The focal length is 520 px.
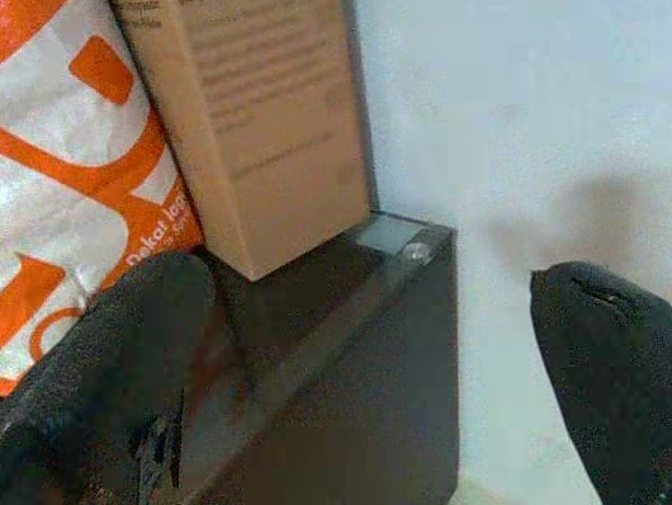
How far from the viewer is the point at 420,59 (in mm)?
483

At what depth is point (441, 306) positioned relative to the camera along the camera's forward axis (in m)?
0.58

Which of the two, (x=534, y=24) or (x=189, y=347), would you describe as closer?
(x=189, y=347)

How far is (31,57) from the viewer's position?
0.37m

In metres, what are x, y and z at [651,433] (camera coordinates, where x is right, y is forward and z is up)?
(0.042, 0.069, -0.024)

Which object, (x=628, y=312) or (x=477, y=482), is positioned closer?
(x=628, y=312)

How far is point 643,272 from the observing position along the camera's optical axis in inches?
18.19

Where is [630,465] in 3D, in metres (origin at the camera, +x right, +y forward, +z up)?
(0.041, 0.072, -0.029)

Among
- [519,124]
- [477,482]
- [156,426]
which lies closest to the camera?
[156,426]

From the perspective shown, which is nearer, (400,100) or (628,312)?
(628,312)

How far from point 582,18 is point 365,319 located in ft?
0.96

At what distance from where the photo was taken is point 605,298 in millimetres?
81

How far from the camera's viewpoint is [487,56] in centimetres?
44.6

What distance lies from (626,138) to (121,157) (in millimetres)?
420

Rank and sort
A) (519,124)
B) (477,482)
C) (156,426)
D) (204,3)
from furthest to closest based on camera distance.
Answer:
(477,482)
(519,124)
(204,3)
(156,426)

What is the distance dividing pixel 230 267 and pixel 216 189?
0.10m

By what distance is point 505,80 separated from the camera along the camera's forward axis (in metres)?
0.45

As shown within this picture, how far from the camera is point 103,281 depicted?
18.01 inches

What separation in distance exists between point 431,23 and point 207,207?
270 mm

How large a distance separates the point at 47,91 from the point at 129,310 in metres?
0.39

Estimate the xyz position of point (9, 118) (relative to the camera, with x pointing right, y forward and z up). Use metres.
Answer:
(-0.240, 0.375, 0.098)

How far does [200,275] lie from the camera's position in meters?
0.10
